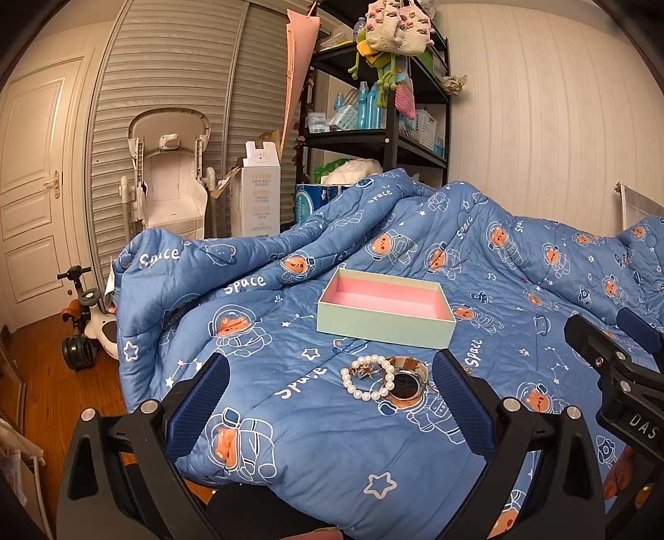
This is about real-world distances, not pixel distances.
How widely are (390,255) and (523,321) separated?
33.0cm

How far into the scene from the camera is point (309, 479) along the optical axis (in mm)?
160

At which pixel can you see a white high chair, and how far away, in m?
[170, 179], 1.115 m

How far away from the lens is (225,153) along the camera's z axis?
137.1cm

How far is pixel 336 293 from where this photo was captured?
494mm

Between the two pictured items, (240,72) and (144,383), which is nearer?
(144,383)

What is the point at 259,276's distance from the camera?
0.434m

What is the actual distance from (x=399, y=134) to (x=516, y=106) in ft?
3.175

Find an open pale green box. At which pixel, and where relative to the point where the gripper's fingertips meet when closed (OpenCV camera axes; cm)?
[386,328], offset (7.7, 3.3, 21.4)

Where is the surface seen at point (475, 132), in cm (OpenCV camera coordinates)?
(87.8, -89.8, 117.8)

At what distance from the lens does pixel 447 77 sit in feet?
3.382

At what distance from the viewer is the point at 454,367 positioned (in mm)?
90

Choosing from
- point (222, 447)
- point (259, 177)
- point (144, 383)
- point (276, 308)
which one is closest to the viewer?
point (222, 447)

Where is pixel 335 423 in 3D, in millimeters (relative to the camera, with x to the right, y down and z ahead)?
(3, 134, 212)

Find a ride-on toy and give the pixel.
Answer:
(87, 328)

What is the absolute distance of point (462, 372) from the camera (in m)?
0.085

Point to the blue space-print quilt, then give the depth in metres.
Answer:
(332, 449), 0.184 metres

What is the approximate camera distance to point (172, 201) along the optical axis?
44.84 inches

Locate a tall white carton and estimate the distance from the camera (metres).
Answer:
(259, 195), 0.681 metres

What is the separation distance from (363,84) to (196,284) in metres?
1.023

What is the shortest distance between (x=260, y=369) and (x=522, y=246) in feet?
2.261

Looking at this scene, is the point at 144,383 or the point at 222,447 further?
the point at 144,383

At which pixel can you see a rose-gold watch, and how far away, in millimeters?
[409, 380], 251 millimeters
